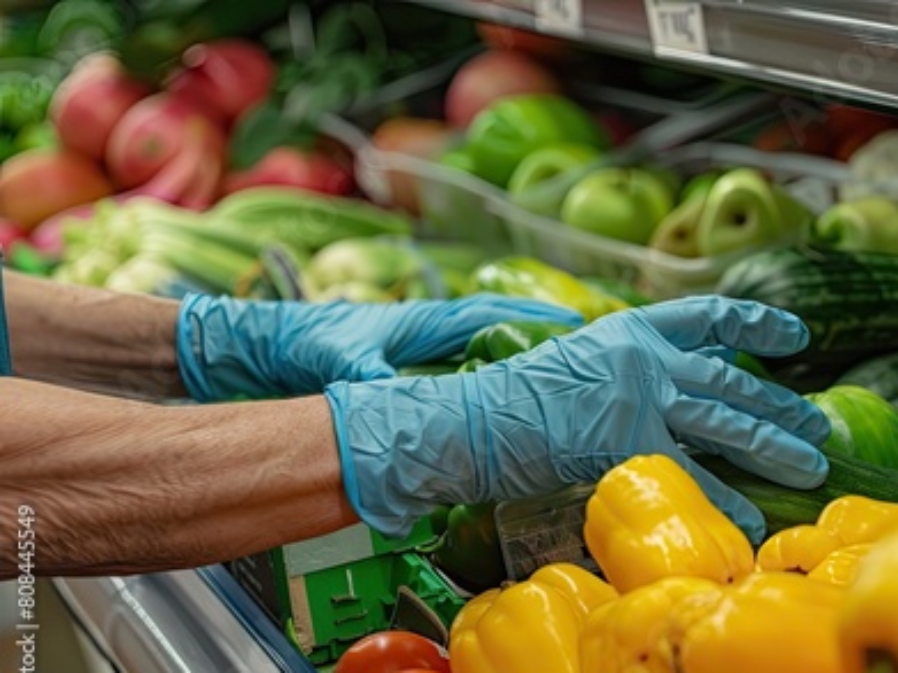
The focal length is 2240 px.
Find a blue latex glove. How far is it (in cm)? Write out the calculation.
Pixel: (584, 416)
Opposite edges: (341, 449), (809, 403)
Span in pixels = sqrt((809 - 341)^2 + (449 - 403)^2) = 470 px
Physical span: about 22.1 cm
Depth = focal length * physical span / span in pixels = 2240 * 22.1 / 470 = 105.3 cm
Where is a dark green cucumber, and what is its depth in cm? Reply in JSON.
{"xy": [818, 497], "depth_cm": 104.9}
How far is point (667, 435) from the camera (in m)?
1.062
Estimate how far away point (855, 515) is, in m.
0.979
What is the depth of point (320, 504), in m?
1.030
